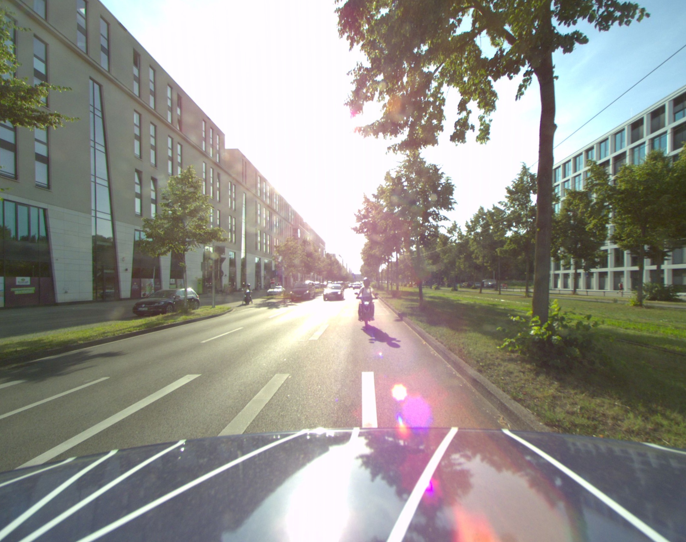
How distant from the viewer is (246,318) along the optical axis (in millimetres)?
15019

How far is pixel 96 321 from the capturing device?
49.8 feet

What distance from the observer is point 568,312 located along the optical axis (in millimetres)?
13591

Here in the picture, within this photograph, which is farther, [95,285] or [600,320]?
[95,285]

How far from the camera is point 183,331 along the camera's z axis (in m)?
11.1

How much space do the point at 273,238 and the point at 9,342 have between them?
206 feet

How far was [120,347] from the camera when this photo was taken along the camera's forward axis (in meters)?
8.61

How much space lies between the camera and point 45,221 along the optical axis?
850 inches

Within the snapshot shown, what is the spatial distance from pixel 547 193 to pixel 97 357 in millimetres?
10461

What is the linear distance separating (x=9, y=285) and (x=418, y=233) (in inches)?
991

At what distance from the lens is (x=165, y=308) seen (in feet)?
53.3

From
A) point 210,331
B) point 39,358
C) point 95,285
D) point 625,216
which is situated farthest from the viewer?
point 95,285

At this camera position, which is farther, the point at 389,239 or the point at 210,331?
the point at 389,239

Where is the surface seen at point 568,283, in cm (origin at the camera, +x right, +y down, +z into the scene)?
(4156, 236, 5096)

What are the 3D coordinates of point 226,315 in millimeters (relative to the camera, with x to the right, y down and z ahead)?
(-6456, 2528, 16544)

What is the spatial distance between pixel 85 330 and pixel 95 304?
1493cm

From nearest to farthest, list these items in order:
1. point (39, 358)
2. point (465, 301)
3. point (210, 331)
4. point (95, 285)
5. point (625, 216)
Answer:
point (39, 358) → point (210, 331) → point (625, 216) → point (465, 301) → point (95, 285)

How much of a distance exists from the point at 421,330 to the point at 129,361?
755 centimetres

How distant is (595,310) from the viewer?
572 inches

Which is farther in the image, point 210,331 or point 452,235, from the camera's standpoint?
point 452,235

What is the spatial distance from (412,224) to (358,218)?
1125cm

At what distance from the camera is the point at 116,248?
27130mm

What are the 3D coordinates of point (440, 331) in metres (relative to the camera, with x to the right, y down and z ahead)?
(2.93, 1.81, 8.42)
